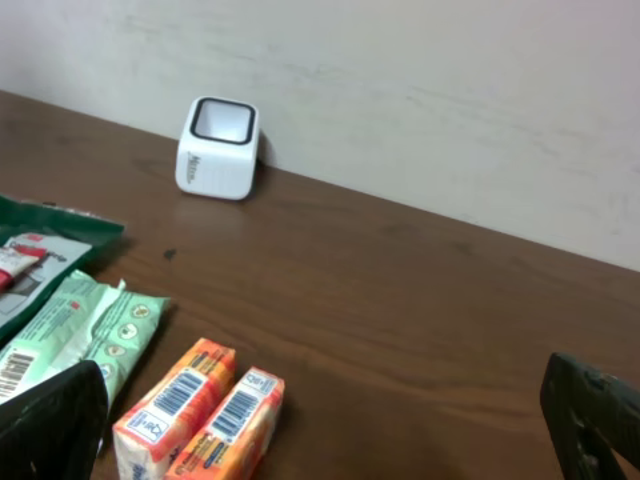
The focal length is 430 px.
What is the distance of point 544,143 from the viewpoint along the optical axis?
21.37 inches

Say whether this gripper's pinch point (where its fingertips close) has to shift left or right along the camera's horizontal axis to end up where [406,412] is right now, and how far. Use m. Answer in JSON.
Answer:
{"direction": "right", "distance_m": 0.062}

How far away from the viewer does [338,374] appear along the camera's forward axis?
0.325 metres

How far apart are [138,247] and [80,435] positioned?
34.1 centimetres

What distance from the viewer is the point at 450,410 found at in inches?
12.52

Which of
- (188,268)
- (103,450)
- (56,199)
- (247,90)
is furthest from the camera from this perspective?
(247,90)

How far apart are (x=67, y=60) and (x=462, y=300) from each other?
2.074 feet

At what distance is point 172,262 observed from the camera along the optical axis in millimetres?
395

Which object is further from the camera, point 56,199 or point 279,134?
point 279,134

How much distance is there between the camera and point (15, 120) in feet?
1.896

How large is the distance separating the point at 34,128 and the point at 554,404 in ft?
2.202

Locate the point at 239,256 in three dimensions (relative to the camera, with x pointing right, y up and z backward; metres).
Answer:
(-0.079, -0.016, -0.425)

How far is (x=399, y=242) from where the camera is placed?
520 mm

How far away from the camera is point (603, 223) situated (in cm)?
57.4

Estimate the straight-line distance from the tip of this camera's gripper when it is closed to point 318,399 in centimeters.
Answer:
21.9

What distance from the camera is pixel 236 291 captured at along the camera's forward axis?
0.379 meters

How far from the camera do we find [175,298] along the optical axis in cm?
35.6

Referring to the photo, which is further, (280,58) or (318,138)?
(318,138)

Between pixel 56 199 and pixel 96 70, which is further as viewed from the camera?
pixel 96 70

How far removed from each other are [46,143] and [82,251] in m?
0.283

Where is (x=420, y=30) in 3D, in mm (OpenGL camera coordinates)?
(120, 250, -512)

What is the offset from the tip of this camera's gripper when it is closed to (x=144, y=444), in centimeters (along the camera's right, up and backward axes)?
(-7.8, -5.8, -9.9)

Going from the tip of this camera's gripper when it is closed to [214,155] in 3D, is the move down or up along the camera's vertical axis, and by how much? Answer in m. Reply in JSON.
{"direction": "up", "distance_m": 0.130}

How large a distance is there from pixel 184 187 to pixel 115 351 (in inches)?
10.50

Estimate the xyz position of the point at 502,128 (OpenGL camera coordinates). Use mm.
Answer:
(229, 140, -545)

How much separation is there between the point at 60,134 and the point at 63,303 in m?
0.386

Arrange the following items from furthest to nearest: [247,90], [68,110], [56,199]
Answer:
[68,110], [247,90], [56,199]
